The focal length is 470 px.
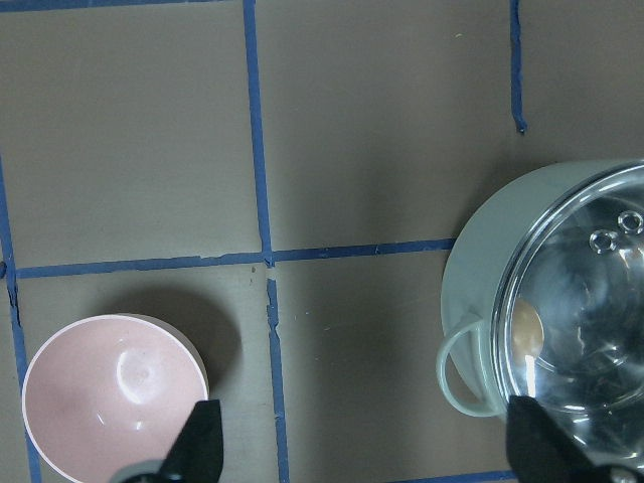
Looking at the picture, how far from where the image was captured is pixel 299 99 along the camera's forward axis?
0.430 meters

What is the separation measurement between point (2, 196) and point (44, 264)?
72 millimetres

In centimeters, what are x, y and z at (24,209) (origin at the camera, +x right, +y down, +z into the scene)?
(-27.9, -2.8, 43.0)

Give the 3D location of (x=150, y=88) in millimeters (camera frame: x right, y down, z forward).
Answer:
(-160, -139, 424)

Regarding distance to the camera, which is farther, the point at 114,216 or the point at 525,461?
the point at 114,216

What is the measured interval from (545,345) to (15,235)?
494 millimetres

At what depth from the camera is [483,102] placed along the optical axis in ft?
1.430

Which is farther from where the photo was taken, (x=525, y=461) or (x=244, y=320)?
(x=244, y=320)

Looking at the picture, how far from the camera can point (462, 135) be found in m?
0.438

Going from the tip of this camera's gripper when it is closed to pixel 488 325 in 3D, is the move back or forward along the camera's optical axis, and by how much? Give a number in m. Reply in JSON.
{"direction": "forward", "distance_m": 0.160}

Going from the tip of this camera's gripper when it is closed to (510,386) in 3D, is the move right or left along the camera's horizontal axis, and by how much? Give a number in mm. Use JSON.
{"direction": "right", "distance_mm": 116}

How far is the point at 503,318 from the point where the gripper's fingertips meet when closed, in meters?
0.193

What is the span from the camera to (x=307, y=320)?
0.449 metres

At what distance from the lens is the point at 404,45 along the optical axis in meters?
0.429

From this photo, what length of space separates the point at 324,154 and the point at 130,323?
0.766 feet

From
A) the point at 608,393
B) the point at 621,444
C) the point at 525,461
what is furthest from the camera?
the point at 608,393

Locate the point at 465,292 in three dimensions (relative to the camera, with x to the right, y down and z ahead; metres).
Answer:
(0.108, 0.040, 0.363)

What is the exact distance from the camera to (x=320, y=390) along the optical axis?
1.493ft

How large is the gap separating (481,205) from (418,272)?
8.8 cm

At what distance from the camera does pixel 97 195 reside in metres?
0.431

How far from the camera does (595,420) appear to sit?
391mm

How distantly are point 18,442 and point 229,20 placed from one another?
450 mm

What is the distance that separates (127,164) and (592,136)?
1.436ft

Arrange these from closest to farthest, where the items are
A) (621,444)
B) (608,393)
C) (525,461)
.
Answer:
(525,461)
(621,444)
(608,393)

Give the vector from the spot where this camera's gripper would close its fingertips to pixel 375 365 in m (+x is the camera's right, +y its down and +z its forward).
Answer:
(0.036, 0.064, 0.294)

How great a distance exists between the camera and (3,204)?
0.428 metres
